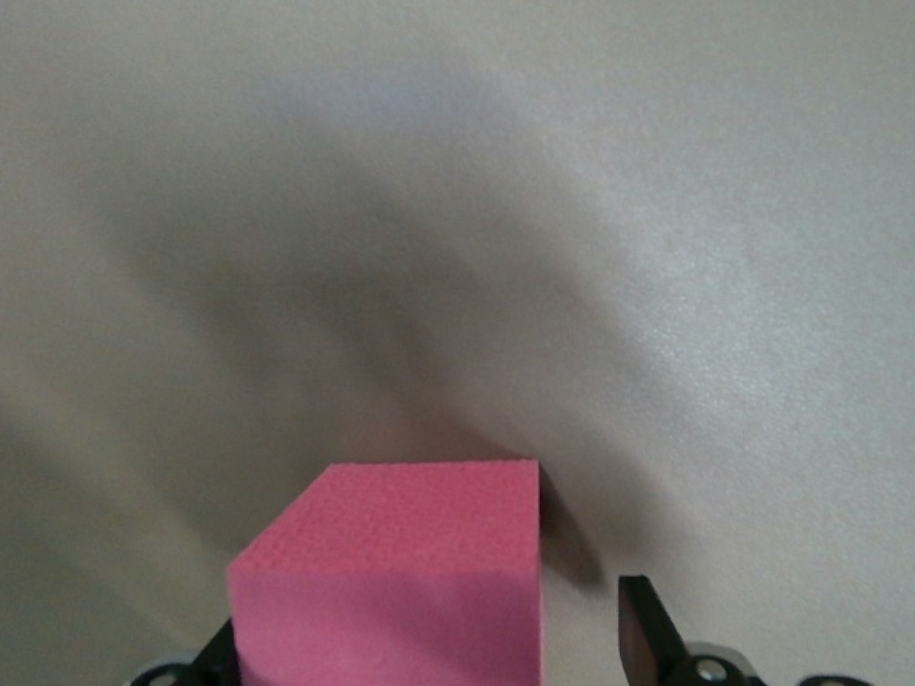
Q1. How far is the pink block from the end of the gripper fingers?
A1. 6.3 cm

